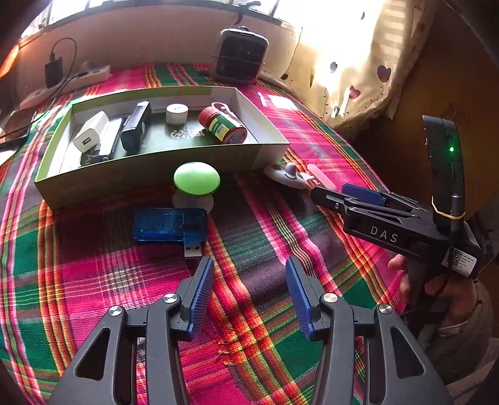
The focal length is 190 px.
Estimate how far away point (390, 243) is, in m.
0.102
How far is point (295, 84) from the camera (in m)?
0.549
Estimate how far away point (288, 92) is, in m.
0.464
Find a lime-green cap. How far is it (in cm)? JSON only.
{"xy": [195, 178], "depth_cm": 13.0}
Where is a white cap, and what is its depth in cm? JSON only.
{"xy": [177, 113], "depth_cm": 19.3}
